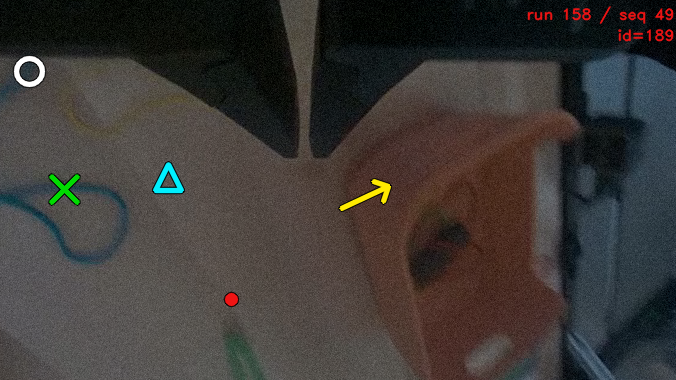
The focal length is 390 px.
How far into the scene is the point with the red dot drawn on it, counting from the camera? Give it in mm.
255 millimeters
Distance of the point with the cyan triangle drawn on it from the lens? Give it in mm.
210 millimeters
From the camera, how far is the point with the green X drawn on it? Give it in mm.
188 millimeters
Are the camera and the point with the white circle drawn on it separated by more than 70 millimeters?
yes
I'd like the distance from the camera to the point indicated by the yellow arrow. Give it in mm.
217 millimeters
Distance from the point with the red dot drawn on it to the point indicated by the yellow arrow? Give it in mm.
128 millimeters
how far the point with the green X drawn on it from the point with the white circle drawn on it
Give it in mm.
54 millimeters
